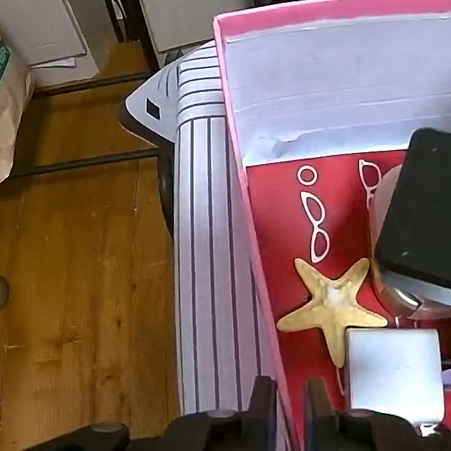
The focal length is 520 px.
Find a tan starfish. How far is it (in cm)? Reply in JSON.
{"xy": [335, 299], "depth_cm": 23.5}
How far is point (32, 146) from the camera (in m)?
1.09
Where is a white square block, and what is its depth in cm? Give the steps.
Position in the image: (395, 371)
Endpoints: (345, 379), (442, 379)
Size in the image = 442 - 345 = 97 px
Actual size ≈ 4.2 cm
Distance from the camera = focal length × actual size / size in the image = 520 × 4.2 / 97 = 22.5 cm
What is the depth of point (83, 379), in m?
0.90
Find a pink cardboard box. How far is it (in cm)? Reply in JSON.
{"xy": [419, 1], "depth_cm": 19.6}
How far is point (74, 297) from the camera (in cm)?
96.3
